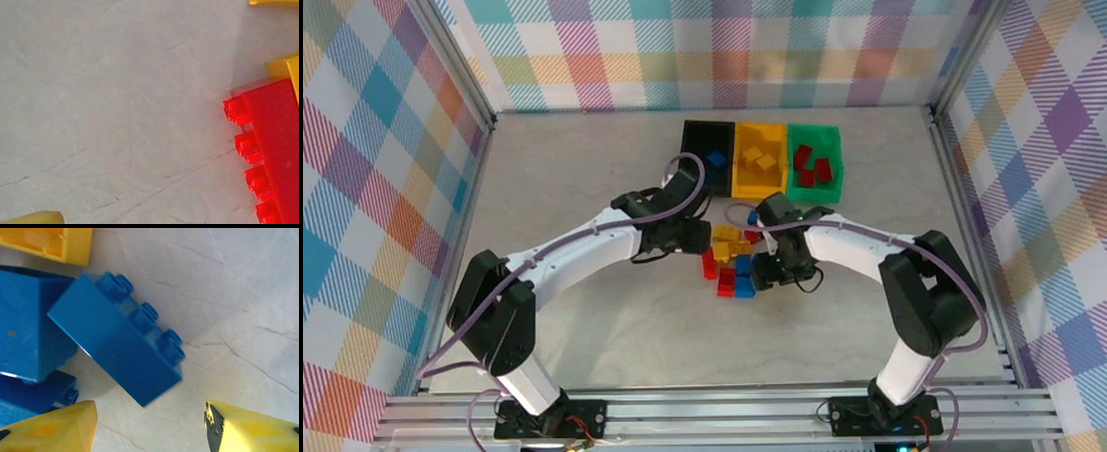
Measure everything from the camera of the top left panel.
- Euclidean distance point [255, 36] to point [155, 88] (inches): 2.0
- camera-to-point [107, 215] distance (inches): 8.1
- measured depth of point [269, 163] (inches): 6.9
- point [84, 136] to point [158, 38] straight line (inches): 2.1
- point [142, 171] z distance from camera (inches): 8.1
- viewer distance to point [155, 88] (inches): 8.0
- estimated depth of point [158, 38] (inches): 7.9
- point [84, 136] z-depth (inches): 8.0
